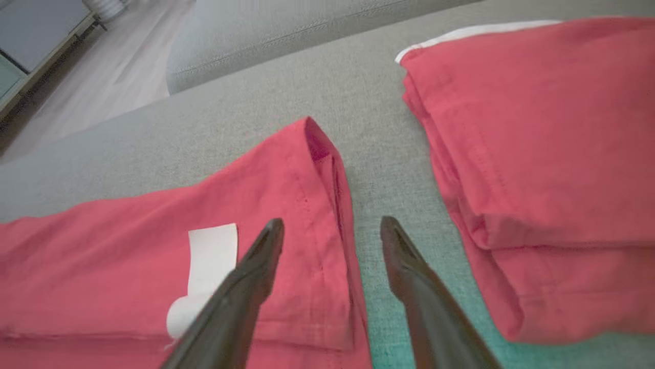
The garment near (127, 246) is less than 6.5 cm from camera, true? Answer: Nope
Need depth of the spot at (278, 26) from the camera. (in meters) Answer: 0.381 m
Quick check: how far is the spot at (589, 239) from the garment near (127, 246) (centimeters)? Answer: 21.9 cm
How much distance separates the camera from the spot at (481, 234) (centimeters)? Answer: 11.0 cm
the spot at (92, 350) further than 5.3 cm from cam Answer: Yep
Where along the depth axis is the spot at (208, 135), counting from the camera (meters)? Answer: 0.213 m
